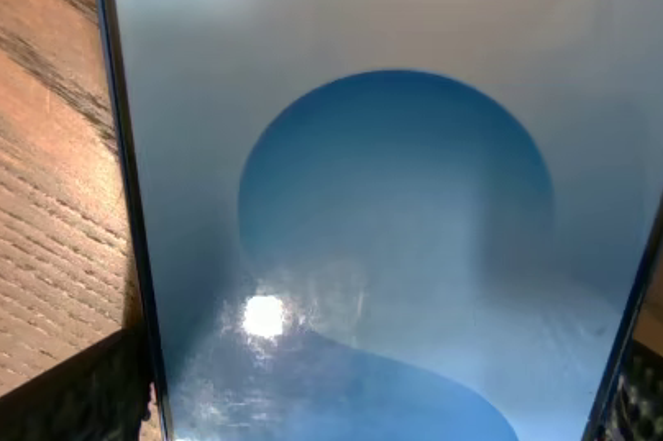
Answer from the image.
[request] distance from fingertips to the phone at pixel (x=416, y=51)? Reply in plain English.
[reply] Right now, the phone at pixel (x=416, y=51) is 0.057 m from the gripper tips.
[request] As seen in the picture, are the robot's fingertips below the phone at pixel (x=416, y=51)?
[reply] Yes.
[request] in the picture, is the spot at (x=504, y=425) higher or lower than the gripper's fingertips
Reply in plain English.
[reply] The spot at (x=504, y=425) is lower in the picture.
